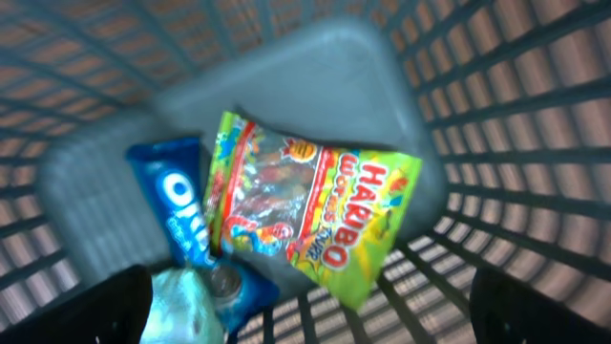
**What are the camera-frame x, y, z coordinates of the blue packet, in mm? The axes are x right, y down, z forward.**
(-123, -10, 266)

